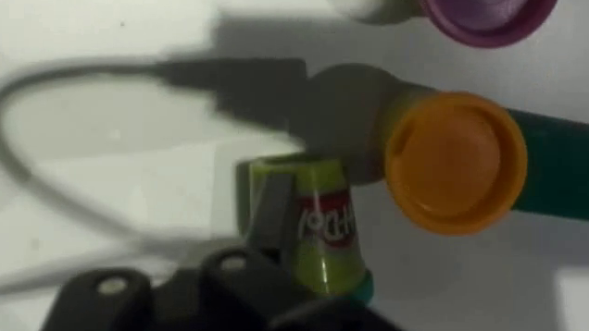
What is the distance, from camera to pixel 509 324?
32.1cm

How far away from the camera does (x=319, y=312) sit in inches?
3.82

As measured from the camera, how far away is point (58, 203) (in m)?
0.284

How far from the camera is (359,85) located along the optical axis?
0.280 meters

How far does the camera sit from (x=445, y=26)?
22.0 cm

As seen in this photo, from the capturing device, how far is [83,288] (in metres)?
0.112

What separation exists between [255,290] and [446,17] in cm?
14.3

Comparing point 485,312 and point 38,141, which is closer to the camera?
point 38,141

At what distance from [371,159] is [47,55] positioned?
0.444ft

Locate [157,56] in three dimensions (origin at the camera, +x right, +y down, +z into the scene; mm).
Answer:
(-53, -43, 270)

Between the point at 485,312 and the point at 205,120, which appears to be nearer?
the point at 205,120

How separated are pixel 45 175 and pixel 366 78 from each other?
13.4 centimetres

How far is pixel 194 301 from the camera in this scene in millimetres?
117

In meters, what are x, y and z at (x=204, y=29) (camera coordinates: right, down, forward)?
(-0.035, -0.054, 0.268)

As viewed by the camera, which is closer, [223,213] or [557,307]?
[223,213]

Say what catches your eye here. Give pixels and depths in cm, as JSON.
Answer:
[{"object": "orange-lidded tub", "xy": [456, 165], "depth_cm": 24.1}]

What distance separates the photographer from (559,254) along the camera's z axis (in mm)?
313

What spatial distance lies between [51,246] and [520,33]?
20.2 centimetres
